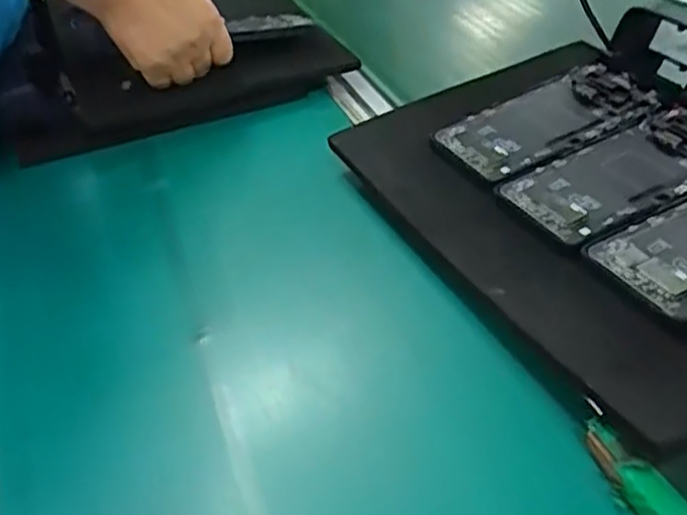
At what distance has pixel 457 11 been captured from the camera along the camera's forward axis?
5.991 ft

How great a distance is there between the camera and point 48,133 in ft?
2.033

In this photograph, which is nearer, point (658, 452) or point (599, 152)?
point (658, 452)

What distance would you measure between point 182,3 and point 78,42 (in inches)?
4.14

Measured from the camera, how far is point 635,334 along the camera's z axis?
1.186ft

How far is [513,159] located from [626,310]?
14.3 cm

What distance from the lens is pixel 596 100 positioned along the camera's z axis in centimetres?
51.4

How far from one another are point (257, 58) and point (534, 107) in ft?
0.853

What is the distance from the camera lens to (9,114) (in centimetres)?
60.9

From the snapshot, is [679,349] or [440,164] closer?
[679,349]

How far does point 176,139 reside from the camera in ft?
2.112

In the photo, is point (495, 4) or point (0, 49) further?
point (495, 4)

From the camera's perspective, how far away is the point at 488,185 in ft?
1.544

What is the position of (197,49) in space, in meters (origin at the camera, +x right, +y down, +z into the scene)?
(-0.119, -0.169, 0.593)

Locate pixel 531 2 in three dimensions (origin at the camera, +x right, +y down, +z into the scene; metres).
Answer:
(0.516, -0.702, 1.985)

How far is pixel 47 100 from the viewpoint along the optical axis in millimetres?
578

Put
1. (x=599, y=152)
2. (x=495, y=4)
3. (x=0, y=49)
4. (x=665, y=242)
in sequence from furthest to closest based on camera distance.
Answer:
(x=495, y=4)
(x=0, y=49)
(x=599, y=152)
(x=665, y=242)

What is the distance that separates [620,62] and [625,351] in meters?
0.274

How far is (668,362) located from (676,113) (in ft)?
0.703

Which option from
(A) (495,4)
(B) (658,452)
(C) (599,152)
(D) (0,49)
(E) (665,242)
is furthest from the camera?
(A) (495,4)

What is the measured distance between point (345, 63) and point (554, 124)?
23.0cm

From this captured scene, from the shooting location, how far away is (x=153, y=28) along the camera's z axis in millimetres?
606

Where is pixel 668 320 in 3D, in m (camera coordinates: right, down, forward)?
(0.161, 0.031, 0.357)
